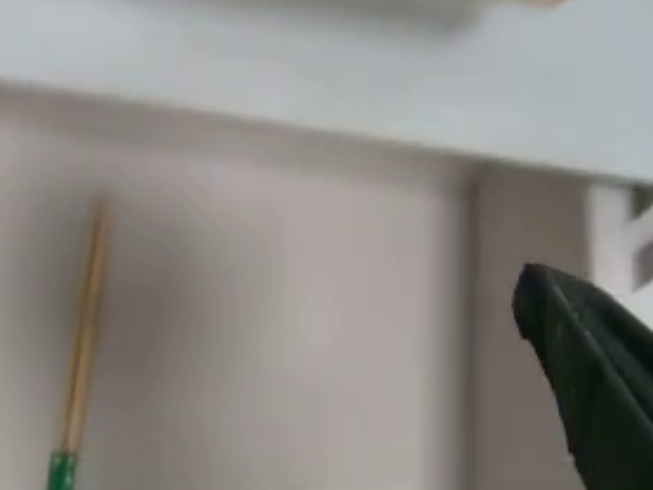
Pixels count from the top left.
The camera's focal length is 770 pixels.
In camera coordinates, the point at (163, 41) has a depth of 0.271m.
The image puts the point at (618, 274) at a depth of 0.365m.
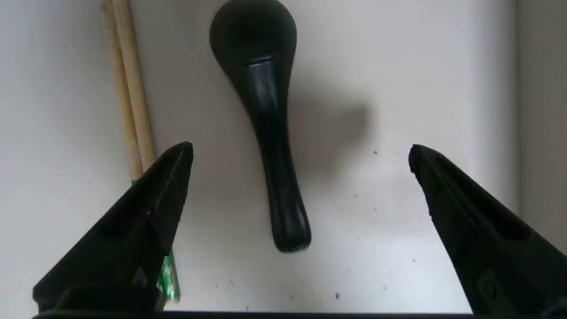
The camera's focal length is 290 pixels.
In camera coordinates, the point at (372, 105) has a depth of 0.180m.
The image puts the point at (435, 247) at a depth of 0.183m.
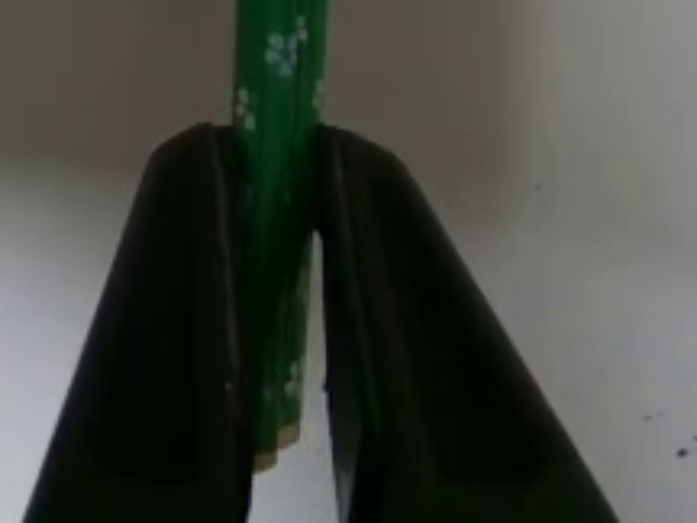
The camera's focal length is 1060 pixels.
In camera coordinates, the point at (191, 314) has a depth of 0.102m.
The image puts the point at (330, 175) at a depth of 0.126m.
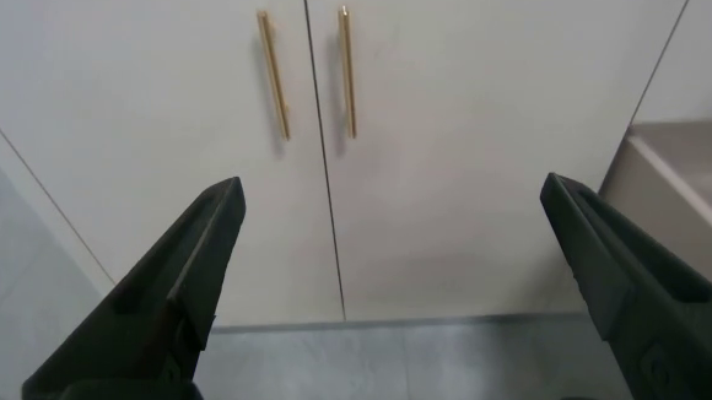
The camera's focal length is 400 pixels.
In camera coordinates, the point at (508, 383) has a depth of 0.798m.
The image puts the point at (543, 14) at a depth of 0.414m.
